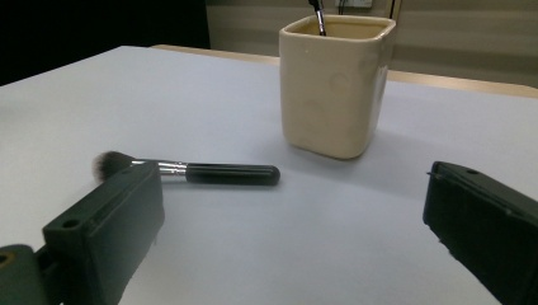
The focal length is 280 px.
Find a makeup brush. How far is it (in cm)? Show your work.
Pixel: (113, 162)
Edge pixels: (93, 166), (278, 171)
Apparent size = sqrt((278 - 93)^2 + (171 - 166)^2) = 185 px
Physical size ≈ 15.9 cm
Depth = focal length * physical size / apparent size = 280 * 15.9 / 185 = 24.1 cm
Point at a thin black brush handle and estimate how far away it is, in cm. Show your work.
Pixel: (216, 174)
Edge pixels: (185, 172), (279, 176)
Apparent size = sqrt((279 - 185)^2 + (176 - 172)^2) = 94 px
Physical size ≈ 8.0 cm
Depth = focal length * physical size / apparent size = 280 * 8.0 / 94 = 23.8 cm
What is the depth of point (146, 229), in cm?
7.7
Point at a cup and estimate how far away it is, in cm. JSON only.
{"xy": [335, 64], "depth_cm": 20.2}
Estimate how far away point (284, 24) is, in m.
1.521
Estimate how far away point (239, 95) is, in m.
0.383
